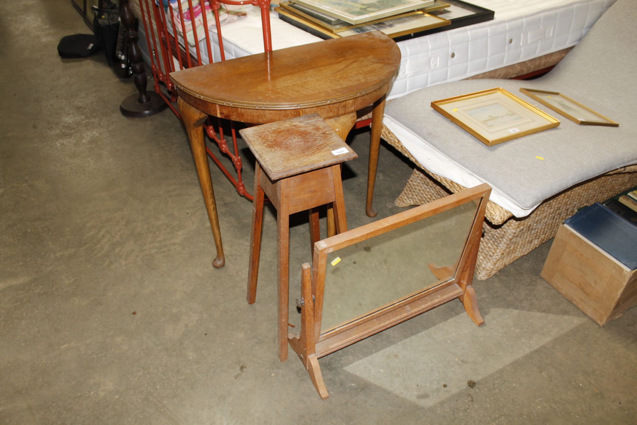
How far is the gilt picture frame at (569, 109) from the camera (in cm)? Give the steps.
Endpoints: (520, 88), (618, 125)
Real span ≈ 41.5 cm
Apparent span = √((618 − 520)² + (125 − 88)²) = 105 px
Focal length ≈ 470 px
Distance = focal length × real span ÷ apparent span = 470 × 41.5 ÷ 105 = 185.8 cm
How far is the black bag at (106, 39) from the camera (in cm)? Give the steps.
Endpoints: (114, 8), (110, 65)
Real span ≈ 39.3 cm
Apparent span = √((114 − 110)² + (65 − 8)²) = 57 px
Distance = focal length × real span ÷ apparent span = 470 × 39.3 ÷ 57 = 324.1 cm
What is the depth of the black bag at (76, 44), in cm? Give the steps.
Endpoints: (57, 48), (101, 45)
Real span ≈ 31.8 cm
Apparent span = √((101 − 57)² + (48 − 45)²) = 44 px
Distance = focal length × real span ÷ apparent span = 470 × 31.8 ÷ 44 = 339.7 cm
